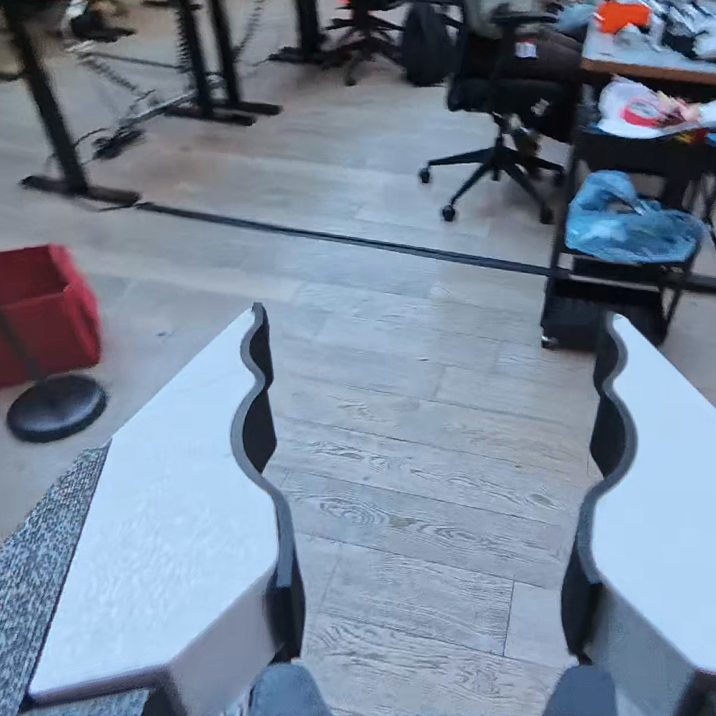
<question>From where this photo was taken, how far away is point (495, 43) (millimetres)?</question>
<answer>about 2127 mm</answer>
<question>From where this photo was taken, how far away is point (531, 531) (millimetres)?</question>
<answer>about 1327 mm</answer>
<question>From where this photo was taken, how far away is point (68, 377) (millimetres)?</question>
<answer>about 1832 mm</answer>
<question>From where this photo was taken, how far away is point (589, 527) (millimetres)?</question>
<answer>about 73 mm</answer>
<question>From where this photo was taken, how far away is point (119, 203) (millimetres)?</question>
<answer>about 2753 mm</answer>
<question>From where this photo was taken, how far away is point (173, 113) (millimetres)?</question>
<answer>about 3657 mm</answer>
